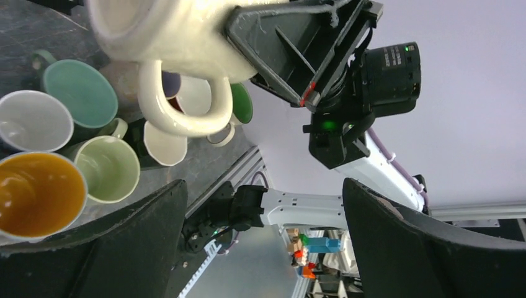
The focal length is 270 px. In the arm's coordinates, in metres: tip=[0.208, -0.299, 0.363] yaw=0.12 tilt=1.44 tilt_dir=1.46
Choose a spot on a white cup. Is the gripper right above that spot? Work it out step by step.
White cup: pixel (37, 126)
Going straight down, the gripper lands at: (21, 225)
Offset right in the image: about -0.020 m (as if seen from straight overhead; perspective puts the point's pixel right of the landing spot)
Offset up in the image: about 0.108 m
Image right, in the arm's axes = (cos(yaw), sin(yaw)) = (cos(0.12), sin(0.12)) = (0.993, 0.120)
Image up, in the arm's axes = (-sin(yaw), cos(yaw)) = (-0.120, 0.993)
Move = offset right * image right + offset up * image up = -0.020 * (0.993, 0.120) + 0.108 * (-0.120, 0.993) = (-0.033, 0.105) m
Goal = tip + move = (0.208, -0.299) + (-0.033, 0.105) = (0.175, -0.194) m
Distance to move = sqrt((-0.033)^2 + 0.105^2) = 0.110 m
Lined up (within 0.02 m)? 0.110 >= 0.02, so no
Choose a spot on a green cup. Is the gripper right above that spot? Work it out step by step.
Green cup: pixel (74, 83)
Going straight down, the gripper lands at: (21, 225)
Offset right in the image: about 0.009 m
Offset up in the image: about 0.201 m
Image right, in the arm's axes = (cos(yaw), sin(yaw)) = (cos(0.12), sin(0.12)) = (0.993, 0.120)
Image up, in the arm's axes = (-sin(yaw), cos(yaw)) = (-0.120, 0.993)
Move = offset right * image right + offset up * image up = 0.009 * (0.993, 0.120) + 0.201 * (-0.120, 0.993) = (-0.015, 0.201) m
Goal = tip + move = (0.208, -0.299) + (-0.015, 0.201) = (0.193, -0.098) m
Distance to move = sqrt((-0.015)^2 + 0.201^2) = 0.202 m
Lined up (within 0.02 m)? 0.202 >= 0.02, so no
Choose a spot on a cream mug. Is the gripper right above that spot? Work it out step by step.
Cream mug: pixel (161, 33)
Going straight down, the gripper lands at: (21, 225)
Offset right in the image: about -0.070 m (as if seen from straight overhead; perspective puts the point's pixel right of the landing spot)
Offset up in the image: about 0.054 m
Image right, in the arm's axes = (cos(yaw), sin(yaw)) = (cos(0.12), sin(0.12)) = (0.993, 0.120)
Image up, in the arm's axes = (-sin(yaw), cos(yaw)) = (-0.120, 0.993)
Move = offset right * image right + offset up * image up = -0.070 * (0.993, 0.120) + 0.054 * (-0.120, 0.993) = (-0.076, 0.045) m
Goal = tip + move = (0.208, -0.299) + (-0.076, 0.045) = (0.132, -0.254) m
Distance to move = sqrt((-0.076)^2 + 0.045^2) = 0.088 m
Lined up (within 0.02 m)? 0.088 >= 0.02, so no
